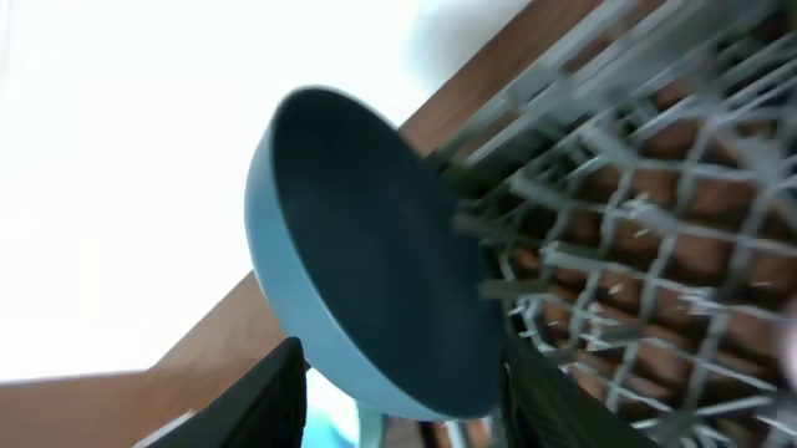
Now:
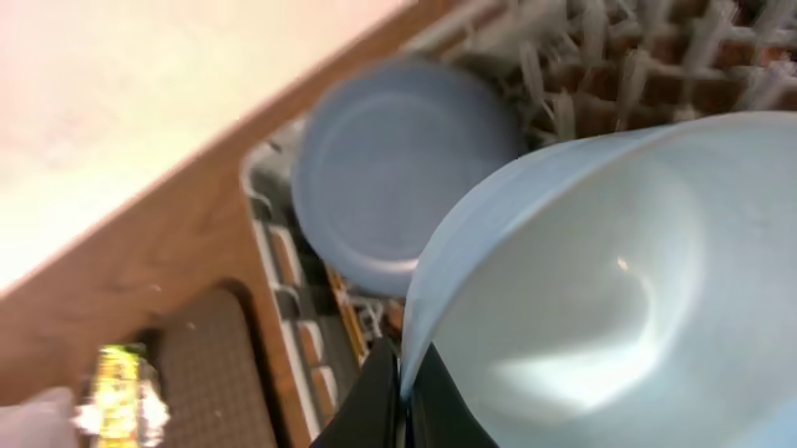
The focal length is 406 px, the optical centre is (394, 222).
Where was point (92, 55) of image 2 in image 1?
[241, 102]
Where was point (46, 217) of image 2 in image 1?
[229, 248]
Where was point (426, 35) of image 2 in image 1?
out of view
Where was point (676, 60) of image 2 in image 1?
out of view
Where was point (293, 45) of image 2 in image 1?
[431, 49]
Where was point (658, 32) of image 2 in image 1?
out of view
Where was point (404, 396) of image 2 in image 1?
on the gripper
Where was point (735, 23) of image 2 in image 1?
out of view
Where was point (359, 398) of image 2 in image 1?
on the gripper
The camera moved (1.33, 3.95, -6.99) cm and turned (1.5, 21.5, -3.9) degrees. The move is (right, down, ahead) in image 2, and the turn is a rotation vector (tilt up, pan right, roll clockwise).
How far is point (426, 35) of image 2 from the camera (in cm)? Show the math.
Match in image 1: out of view, so can't triangulate
Depth by eye: about 33.6 cm
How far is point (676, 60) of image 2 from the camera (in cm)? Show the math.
Match in image 1: out of view, so can't triangulate
Depth by eye: about 32.8 cm
